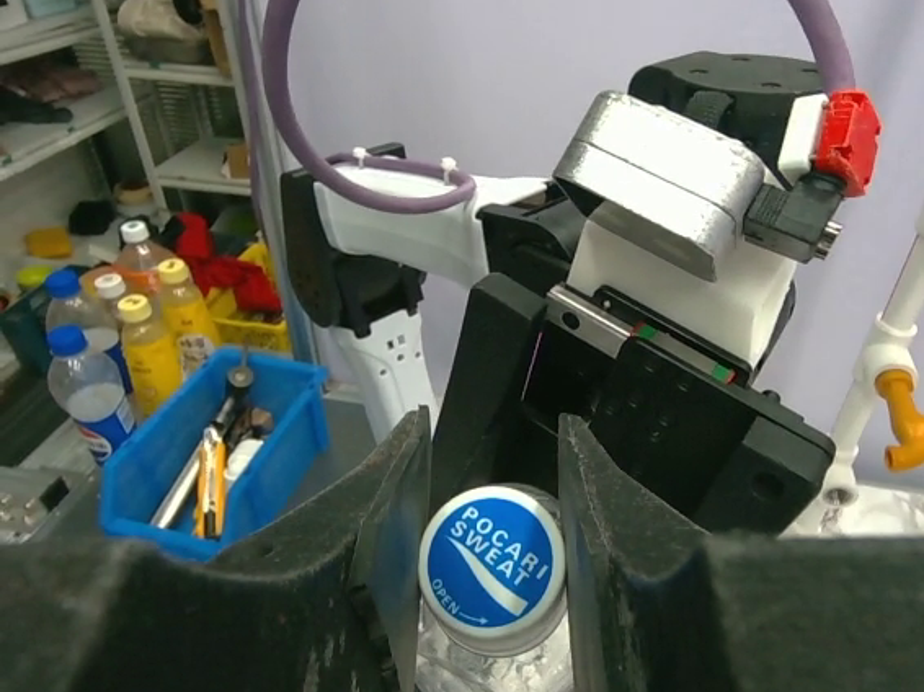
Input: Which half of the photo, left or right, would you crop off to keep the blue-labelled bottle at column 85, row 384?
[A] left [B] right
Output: [B]
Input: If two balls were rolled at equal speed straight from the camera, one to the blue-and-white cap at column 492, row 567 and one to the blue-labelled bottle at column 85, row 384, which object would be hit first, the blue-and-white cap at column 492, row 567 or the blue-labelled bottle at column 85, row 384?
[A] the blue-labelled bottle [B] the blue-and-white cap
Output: [B]
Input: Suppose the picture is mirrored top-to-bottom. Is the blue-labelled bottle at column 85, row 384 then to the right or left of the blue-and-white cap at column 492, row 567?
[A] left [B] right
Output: [A]
